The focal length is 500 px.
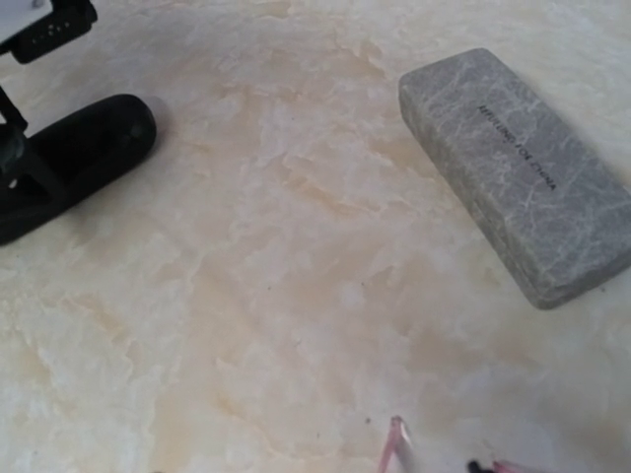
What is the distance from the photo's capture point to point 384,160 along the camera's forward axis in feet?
1.007

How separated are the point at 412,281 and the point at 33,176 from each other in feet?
0.718

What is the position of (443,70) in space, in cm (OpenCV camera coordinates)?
(8.0, -10.0, 29.0)

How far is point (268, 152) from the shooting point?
1.080 ft

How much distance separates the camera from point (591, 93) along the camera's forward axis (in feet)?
1.006

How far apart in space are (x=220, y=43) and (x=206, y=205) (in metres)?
0.173

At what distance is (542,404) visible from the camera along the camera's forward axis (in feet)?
0.701

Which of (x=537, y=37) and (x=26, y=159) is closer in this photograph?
(x=26, y=159)

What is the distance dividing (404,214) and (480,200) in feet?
0.158

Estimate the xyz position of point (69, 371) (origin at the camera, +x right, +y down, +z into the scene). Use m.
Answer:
(-0.139, 0.078, 0.268)

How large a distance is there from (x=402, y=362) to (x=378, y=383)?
16mm

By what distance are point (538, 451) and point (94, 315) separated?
25.1 centimetres

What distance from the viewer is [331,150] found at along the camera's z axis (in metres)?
0.319

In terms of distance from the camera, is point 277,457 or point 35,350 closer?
point 277,457

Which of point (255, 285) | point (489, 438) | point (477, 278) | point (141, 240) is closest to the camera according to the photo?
point (489, 438)

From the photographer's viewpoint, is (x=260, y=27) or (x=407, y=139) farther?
(x=260, y=27)

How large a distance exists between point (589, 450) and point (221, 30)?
0.411 m

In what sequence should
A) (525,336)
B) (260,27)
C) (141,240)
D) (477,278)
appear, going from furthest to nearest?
(260,27)
(141,240)
(477,278)
(525,336)

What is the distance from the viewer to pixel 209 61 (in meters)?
0.398

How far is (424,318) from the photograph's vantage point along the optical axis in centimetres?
24.8

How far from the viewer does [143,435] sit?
241 millimetres

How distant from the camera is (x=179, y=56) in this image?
411 millimetres

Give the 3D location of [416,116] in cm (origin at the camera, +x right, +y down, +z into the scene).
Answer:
(6.2, -7.0, 28.8)
